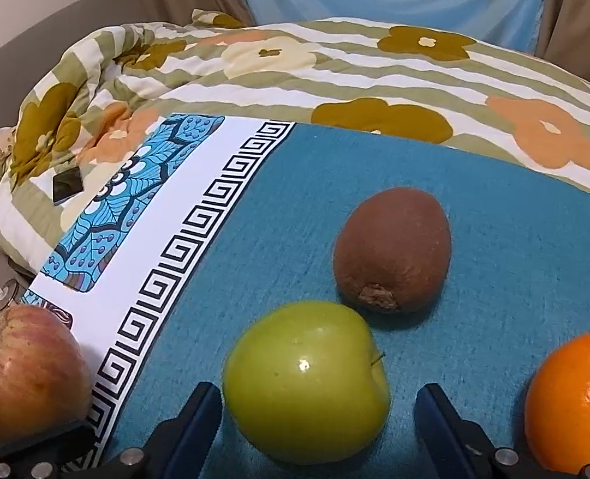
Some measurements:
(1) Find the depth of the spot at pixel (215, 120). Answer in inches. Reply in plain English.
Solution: The spot at pixel (215, 120) sits 10.8 inches from the camera.
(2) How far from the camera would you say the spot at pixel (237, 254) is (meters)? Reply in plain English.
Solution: The spot at pixel (237, 254) has a depth from the camera of 0.176 meters.
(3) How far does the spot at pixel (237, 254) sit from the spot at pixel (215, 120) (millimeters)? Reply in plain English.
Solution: The distance from the spot at pixel (215, 120) to the spot at pixel (237, 254) is 154 millimeters.
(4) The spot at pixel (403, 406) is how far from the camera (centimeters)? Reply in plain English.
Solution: The spot at pixel (403, 406) lies at roughly 11.5 centimeters from the camera.
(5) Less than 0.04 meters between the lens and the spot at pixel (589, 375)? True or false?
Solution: False
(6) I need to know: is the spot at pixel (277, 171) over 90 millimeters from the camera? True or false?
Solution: True
